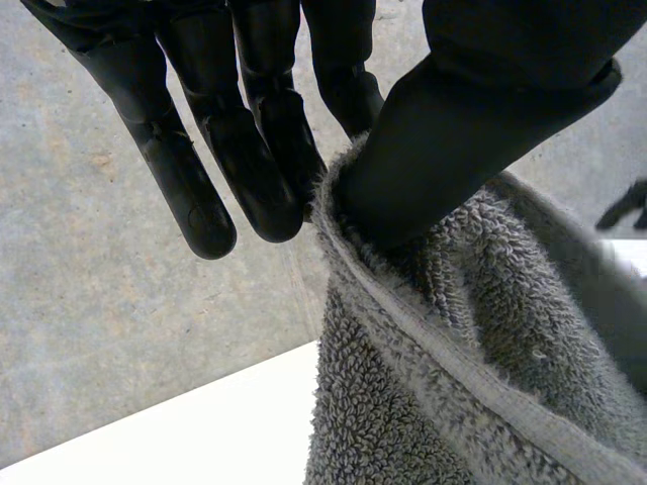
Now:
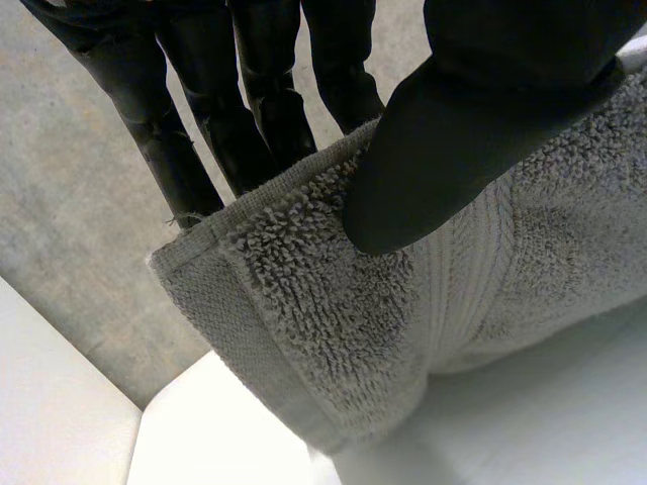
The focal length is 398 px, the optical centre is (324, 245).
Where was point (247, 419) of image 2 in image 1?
out of view
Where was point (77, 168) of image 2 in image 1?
[21, 193]
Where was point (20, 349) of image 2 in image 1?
out of view
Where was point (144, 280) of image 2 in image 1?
[42, 330]
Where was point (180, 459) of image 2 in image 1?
out of view
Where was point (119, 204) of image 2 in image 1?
[50, 242]
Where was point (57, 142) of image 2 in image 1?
[11, 162]
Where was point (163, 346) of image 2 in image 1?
[31, 413]
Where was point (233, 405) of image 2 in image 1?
out of view
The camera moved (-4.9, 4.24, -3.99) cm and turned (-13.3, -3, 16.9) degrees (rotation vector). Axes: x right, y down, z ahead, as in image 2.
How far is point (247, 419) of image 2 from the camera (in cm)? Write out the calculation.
Same point in image 1: out of view, so can't triangulate
Depth by eye: about 49.2 cm
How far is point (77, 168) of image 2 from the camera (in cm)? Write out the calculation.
Same point in image 1: (21, 193)
Lens distortion: small
Corrected for the turn = (21, 193) rotated by (13.3, 3, -16.9) degrees = (28, 189)
Shift in x = 28 - 77 = -49 px
Pixels from centre = 28 - 324 = -296 px
Depth = (focal length * move right - pixels from centre * move ahead) / shift = (398 * (-4.9) - (-296) * (-3.99)) / (-49) = (-1950.2 - 1181.04) / (-49) = -3131.24 / (-49) = 63.9 cm
